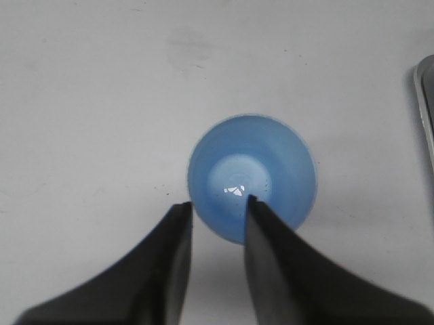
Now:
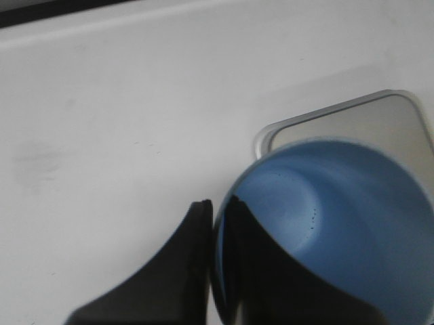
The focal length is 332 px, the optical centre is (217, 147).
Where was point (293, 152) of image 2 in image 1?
out of view
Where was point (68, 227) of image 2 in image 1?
[208, 114]
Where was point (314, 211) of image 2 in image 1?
out of view
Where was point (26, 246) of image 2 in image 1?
[168, 123]
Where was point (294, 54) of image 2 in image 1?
out of view
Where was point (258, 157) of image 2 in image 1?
[410, 88]
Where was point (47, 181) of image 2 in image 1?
[196, 68]
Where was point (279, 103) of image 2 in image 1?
out of view
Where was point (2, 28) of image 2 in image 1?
out of view
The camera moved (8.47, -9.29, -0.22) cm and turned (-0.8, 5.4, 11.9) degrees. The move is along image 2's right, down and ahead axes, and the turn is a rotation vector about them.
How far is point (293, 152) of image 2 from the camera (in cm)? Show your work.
Same point in image 1: out of view, so can't triangulate
Depth ≈ 17.2 cm
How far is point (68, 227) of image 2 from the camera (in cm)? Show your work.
Same point in image 1: (208, 114)
Lens distortion: small
With the camera's turn undone = (208, 114) rotated by (0.8, -5.4, -11.9) degrees = (170, 115)
Disparity in y = 115 − 227 = -112 px
Pixels from centre = 115 − 147 = -32 px
Depth = (focal length × move down − pixels from centre × move ahead) ÷ disparity = (332 × (-9.29) − (-32) × (-0.22)) ÷ (-112) = (-3084.28 − 7.04) ÷ (-112) = -3091.32 ÷ (-112) = 27.6 cm
